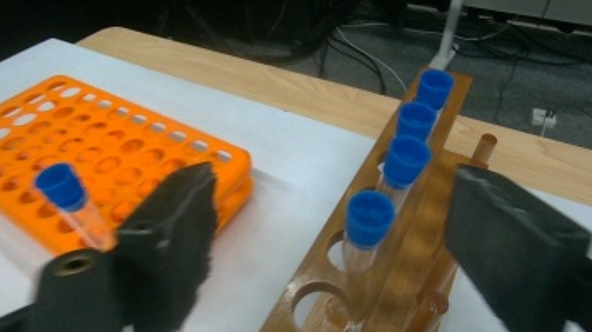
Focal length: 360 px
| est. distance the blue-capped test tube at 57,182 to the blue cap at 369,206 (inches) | 5.2 |
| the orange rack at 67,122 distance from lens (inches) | 11.7 |
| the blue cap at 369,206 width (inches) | 0.6 |
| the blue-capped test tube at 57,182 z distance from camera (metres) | 0.155 |
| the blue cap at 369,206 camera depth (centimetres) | 12.7 |
